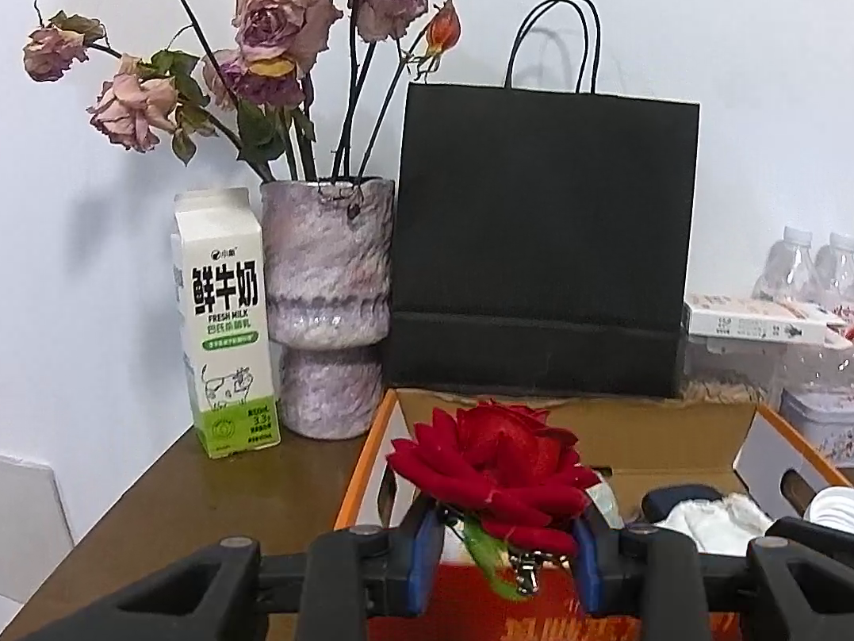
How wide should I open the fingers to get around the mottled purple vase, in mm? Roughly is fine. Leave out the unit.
110
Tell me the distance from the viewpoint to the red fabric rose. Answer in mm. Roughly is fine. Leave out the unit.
134
